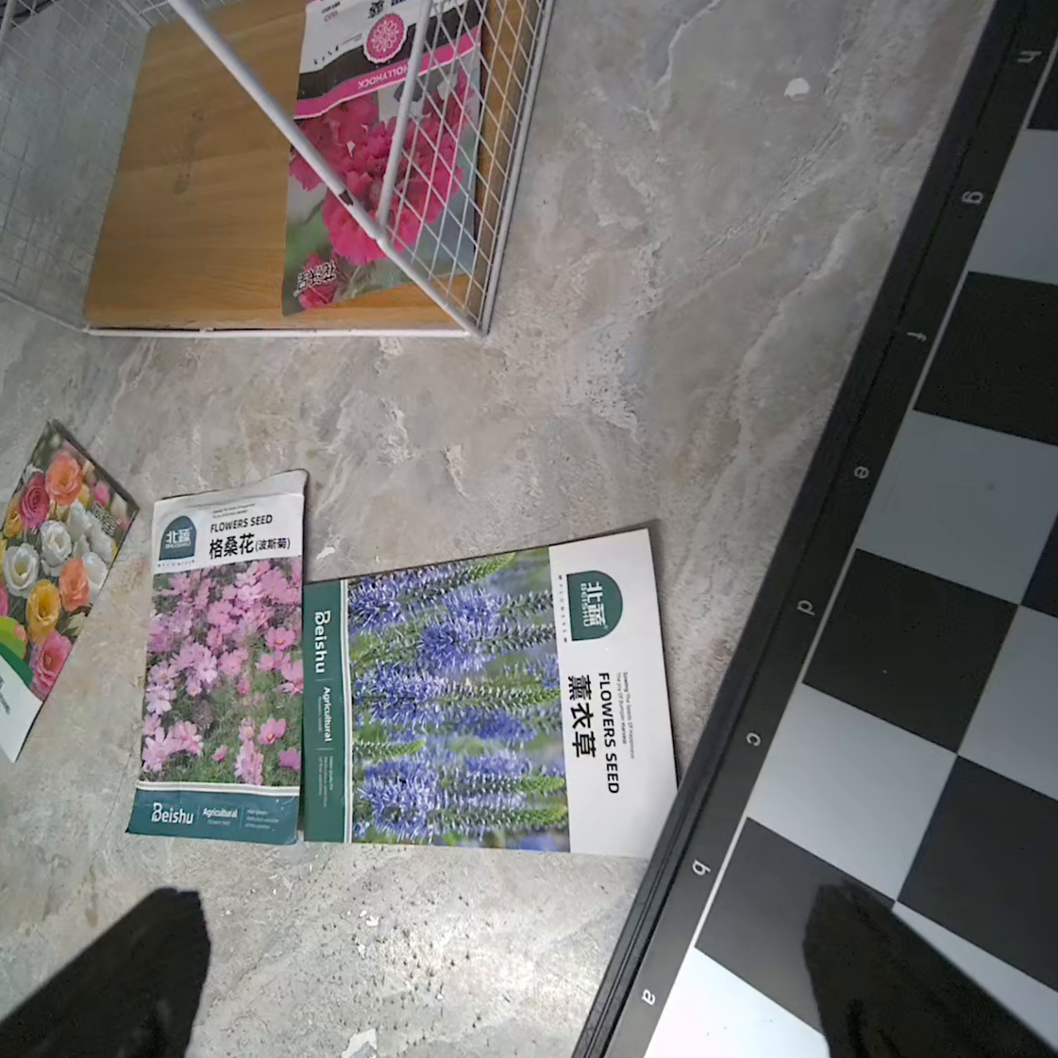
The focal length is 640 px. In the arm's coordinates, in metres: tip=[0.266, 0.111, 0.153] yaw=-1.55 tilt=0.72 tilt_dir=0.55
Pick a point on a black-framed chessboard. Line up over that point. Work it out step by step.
Black-framed chessboard: pixel (1047, 721)
Going straight down, the gripper lands at: (666, 765)
Gap right in the image ≈ 0.101 m
Gap up in the image ≈ 0.022 m
Image right, in the arm's axes = (cos(yaw), sin(yaw)) = (cos(-1.55), sin(-1.55)) = (0.021, -1.000)
Image up, in the arm's axes = (-sin(yaw), cos(yaw)) = (1.000, 0.021)
Move = gap right × image right + gap up × image up = 0.101 × (0.021, -1.000) + 0.022 × (1.000, 0.021) = (0.024, -0.101) m
Goal = tip + move = (0.266, 0.111) + (0.024, -0.101) = (0.290, 0.010) m
Distance to move = √(0.024² + (-0.101)²) = 0.104 m
Lined up before moving (within 0.02 m)? 0.104 ≥ 0.02, so no
